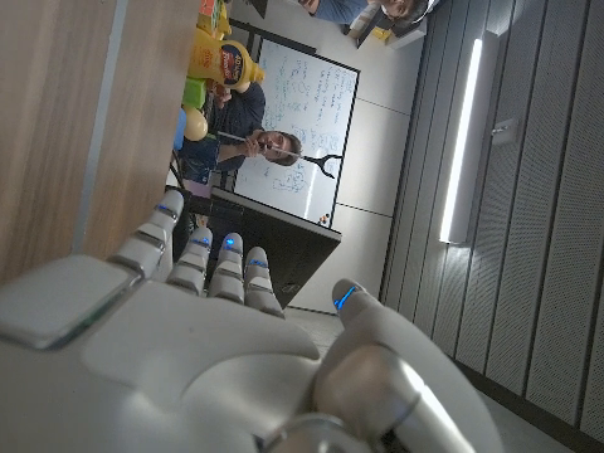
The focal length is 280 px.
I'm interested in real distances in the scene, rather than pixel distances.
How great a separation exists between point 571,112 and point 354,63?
4.670 feet

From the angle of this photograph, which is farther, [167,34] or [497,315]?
[497,315]

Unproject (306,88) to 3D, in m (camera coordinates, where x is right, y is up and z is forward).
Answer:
(0.023, 0.923, 2.056)

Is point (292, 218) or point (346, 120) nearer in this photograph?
point (292, 218)

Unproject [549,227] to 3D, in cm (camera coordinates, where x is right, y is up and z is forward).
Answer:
(112.6, -0.5, 135.9)

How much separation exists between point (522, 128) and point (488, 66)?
0.49 m

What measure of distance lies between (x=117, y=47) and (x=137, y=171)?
14.1cm

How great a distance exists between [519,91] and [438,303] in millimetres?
1213

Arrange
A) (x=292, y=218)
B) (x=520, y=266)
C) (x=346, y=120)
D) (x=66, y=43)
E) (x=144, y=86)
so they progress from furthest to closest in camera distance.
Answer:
(x=346, y=120), (x=520, y=266), (x=292, y=218), (x=144, y=86), (x=66, y=43)

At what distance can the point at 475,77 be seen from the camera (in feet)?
5.91

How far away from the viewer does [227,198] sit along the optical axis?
70.8 cm

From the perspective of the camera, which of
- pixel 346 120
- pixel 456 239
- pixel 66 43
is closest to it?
pixel 66 43

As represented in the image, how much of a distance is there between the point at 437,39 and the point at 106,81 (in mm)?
2785

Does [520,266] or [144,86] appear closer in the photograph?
[144,86]

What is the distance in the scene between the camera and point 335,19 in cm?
154.1

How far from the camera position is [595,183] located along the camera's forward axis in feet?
4.05

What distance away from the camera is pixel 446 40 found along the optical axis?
227.5 cm

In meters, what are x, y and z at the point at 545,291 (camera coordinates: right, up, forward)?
(1.080, -0.270, 1.316)

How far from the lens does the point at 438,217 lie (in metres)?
2.01

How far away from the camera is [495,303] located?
4.990 ft

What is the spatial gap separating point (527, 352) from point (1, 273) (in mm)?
1752

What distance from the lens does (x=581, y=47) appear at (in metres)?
1.39

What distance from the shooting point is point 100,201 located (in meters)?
0.26
